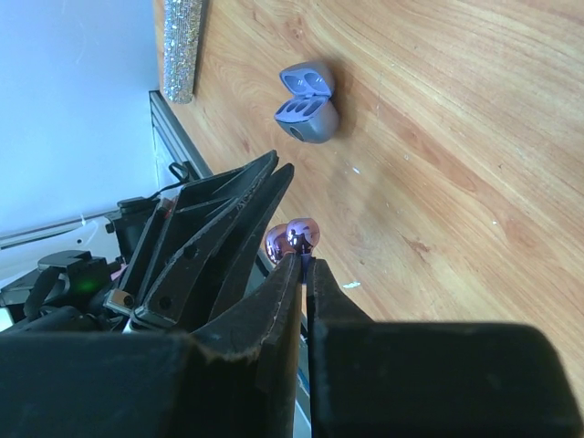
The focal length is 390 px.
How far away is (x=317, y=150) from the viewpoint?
33.1cm

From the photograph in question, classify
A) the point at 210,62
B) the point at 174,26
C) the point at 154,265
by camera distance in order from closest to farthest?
the point at 154,265 → the point at 174,26 → the point at 210,62

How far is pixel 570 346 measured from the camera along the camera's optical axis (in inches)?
7.11

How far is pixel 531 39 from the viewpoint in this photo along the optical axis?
0.161 m

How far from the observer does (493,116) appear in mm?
186

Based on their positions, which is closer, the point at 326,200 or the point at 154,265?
the point at 154,265

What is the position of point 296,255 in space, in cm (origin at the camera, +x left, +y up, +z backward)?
(-0.2, -1.3, -14.0)

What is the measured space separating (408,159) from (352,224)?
0.087m

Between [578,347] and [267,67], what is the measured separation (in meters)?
0.320

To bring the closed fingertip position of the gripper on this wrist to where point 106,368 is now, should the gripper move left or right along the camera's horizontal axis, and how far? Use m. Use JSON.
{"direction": "left", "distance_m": 0.021}

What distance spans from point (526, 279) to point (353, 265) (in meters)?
0.153

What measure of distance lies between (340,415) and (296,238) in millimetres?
113

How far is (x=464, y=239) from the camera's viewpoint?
220mm

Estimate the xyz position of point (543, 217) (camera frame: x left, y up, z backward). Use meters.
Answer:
(-0.120, 0.001, -0.177)

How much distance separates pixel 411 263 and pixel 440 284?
26 mm

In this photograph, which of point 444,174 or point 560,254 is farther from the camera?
point 444,174

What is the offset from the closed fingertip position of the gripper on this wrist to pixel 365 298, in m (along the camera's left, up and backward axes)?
(-0.057, -0.050, -0.178)

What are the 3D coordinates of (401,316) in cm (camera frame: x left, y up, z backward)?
(-8.3, -7.3, -29.0)

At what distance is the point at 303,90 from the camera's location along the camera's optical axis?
0.956 ft

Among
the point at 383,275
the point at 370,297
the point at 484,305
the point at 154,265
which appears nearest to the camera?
the point at 484,305

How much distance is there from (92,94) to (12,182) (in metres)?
0.235

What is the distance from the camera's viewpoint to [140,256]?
10.09 inches

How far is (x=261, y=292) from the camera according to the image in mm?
104

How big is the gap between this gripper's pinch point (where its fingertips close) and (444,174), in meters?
0.118

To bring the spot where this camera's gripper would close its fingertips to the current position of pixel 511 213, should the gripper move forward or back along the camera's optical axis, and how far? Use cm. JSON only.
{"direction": "forward", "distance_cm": 4.1}

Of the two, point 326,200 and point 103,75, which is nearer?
point 326,200

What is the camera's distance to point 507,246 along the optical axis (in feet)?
0.647
